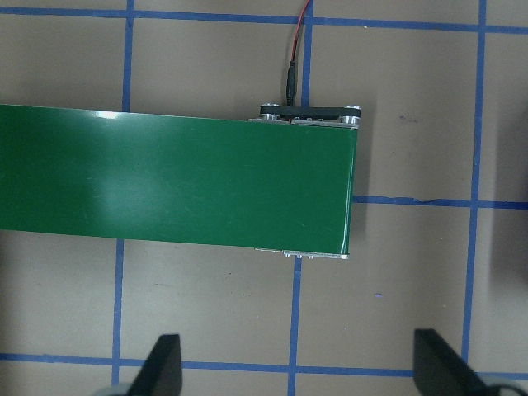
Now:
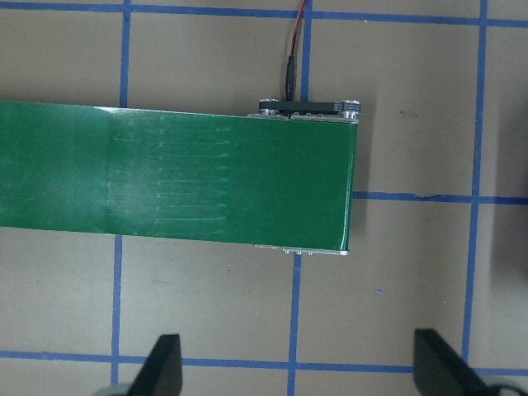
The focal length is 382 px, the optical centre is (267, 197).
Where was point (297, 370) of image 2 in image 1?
[297, 374]
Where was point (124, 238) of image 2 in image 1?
[125, 241]
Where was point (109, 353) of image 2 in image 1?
[110, 356]
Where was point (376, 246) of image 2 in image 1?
[376, 250]
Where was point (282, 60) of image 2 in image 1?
[283, 66]
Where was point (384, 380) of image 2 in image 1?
[383, 384]
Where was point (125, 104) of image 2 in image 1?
[128, 108]
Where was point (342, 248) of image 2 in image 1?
[342, 252]
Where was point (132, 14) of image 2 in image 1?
[135, 19]
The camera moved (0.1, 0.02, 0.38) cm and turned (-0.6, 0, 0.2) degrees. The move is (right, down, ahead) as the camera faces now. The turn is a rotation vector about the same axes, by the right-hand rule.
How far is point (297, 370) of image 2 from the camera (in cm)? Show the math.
In image 1: (297, 374)
Lens distortion: small
With the camera's turn undone = (297, 374) rotated by (0.6, 0, -0.2) degrees = (297, 369)
Disparity in y = 369 - 370 = -1 px, too small to triangulate
Estimated depth ≈ 53.0 cm
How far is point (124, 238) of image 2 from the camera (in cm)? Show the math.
In image 1: (125, 241)
Lens distortion: small
With the camera's turn undone = (125, 241) rotated by (0.6, 0, -0.2) degrees = (125, 237)
Disparity in x = 125 - 124 = 1 px, too small to triangulate
Estimated depth ≈ 51.9 cm
